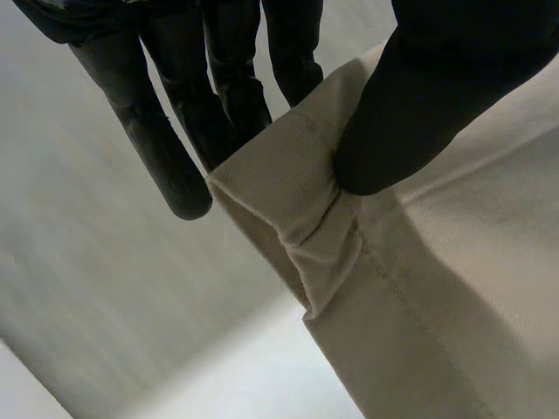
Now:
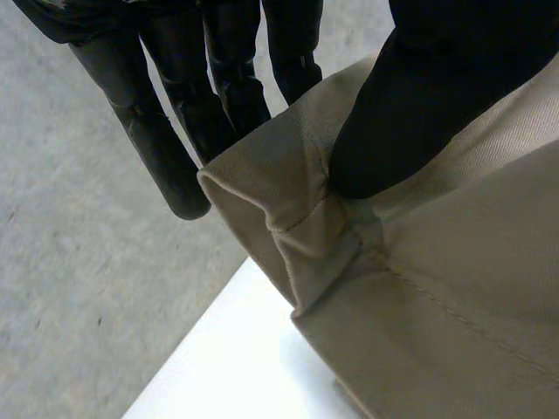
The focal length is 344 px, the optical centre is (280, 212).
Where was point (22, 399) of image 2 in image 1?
[141, 271]
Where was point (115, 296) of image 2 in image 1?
[205, 227]
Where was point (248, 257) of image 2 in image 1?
hidden
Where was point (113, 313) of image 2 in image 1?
[201, 238]
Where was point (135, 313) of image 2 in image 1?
[213, 242]
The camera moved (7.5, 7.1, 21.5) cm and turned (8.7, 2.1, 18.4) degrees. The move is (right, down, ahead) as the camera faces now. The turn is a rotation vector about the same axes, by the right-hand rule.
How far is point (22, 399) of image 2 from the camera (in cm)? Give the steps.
Match in image 1: (141, 271)
Lens distortion: small
Corrected for the turn = (141, 271) rotated by (-8.7, -2.1, -18.4) degrees = (155, 374)
Parallax in x = 155 - 22 = 133 px
Pixels from centre = 155 - 280 = -125 px
Depth = (focal length · move right - pixels from centre · move ahead) / parallax = (344 · 7.5 - (-125) · 21.5) / 133 = (2580 - (-2687.5)) / 133 = 5267.5 / 133 = 39.6 cm
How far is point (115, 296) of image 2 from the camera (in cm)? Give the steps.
Match in image 1: (205, 227)
Lens distortion: small
Corrected for the turn = (205, 227) rotated by (-8.7, -2.1, -18.4) degrees = (207, 306)
Parallax in x = 207 - 115 = 92 px
Pixels from centre = 207 - 280 = -73 px
Depth = (focal length · move right - pixels from centre · move ahead) / parallax = (344 · 7.5 - (-73) · 21.5) / 92 = (2580 - (-1569.5)) / 92 = 4149.5 / 92 = 45.1 cm
